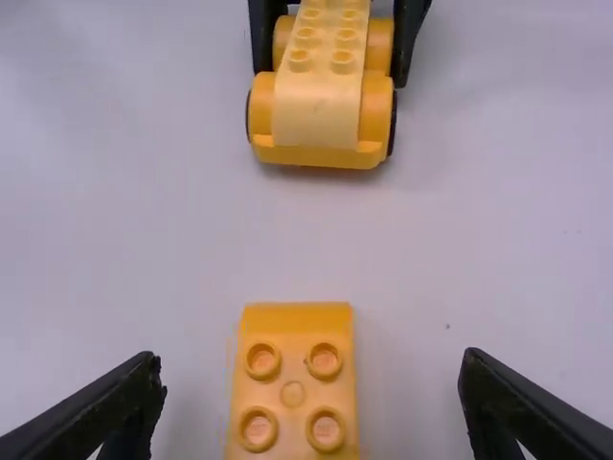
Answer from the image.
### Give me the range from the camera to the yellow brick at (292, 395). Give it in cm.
9.2 centimeters from the camera.

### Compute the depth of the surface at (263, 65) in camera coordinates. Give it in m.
The camera is 0.173 meters from the surface at (263, 65).

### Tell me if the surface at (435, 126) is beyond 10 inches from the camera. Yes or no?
No

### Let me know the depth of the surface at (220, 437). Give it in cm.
Roughly 10.9 centimeters.

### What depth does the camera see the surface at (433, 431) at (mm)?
Its depth is about 106 millimeters.

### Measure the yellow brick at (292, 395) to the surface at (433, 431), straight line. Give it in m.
approx 0.045 meters

